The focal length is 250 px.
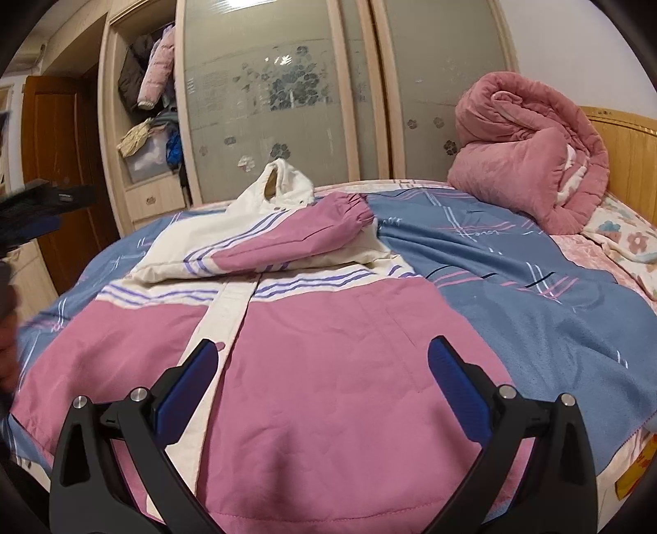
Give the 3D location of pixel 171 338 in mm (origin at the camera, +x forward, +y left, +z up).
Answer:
(238, 172, -80)

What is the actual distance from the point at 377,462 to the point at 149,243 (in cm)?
75.2

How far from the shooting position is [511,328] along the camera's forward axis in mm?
211

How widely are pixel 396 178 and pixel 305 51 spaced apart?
0.76 metres

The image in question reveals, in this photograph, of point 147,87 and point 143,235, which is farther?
point 147,87

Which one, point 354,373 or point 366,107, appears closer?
point 354,373

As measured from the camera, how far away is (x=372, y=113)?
1.00 meters

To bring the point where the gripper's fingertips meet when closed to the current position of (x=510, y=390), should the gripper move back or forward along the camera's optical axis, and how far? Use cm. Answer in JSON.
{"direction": "back", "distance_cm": 6.7}

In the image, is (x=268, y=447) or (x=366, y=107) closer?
(x=268, y=447)

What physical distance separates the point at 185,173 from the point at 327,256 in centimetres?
113.1

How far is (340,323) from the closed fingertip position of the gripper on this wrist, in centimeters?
11.4

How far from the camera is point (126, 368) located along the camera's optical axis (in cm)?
18.7

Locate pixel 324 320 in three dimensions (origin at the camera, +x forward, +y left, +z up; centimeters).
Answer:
(24.9, 0.0, -5.3)

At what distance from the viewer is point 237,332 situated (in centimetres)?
25.0

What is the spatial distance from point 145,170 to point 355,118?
1.18 meters

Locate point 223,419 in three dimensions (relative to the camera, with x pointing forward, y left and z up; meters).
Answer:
(0.156, 0.077, -0.115)

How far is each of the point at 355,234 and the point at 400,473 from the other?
0.29 m

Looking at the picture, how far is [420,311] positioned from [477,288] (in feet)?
0.36

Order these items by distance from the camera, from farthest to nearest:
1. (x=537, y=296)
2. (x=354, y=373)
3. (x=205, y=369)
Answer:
(x=537, y=296) > (x=354, y=373) > (x=205, y=369)

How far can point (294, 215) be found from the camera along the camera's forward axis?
17.36 inches

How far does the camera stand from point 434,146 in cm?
105.2

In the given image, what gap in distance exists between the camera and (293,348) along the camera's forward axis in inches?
8.57

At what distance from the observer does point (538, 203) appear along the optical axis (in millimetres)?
463

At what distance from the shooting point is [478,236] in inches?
17.97

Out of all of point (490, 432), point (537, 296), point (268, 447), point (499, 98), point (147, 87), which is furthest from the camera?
point (147, 87)

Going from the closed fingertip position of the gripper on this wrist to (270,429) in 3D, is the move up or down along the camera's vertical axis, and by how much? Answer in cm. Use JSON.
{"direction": "down", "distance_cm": 7.8}

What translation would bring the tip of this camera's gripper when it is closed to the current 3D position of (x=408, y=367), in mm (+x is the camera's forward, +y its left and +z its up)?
(51, -65, -42)
